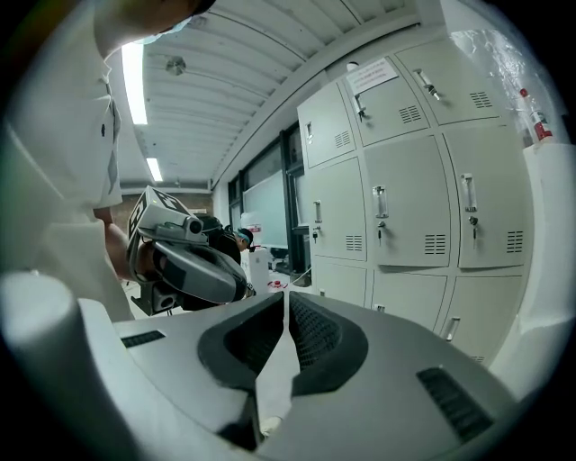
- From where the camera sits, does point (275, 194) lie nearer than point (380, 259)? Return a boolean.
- false
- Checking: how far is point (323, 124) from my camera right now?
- 58.0 centimetres
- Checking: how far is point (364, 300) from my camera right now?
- 49.2 centimetres
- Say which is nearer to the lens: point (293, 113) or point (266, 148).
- point (293, 113)
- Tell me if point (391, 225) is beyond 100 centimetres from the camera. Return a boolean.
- false
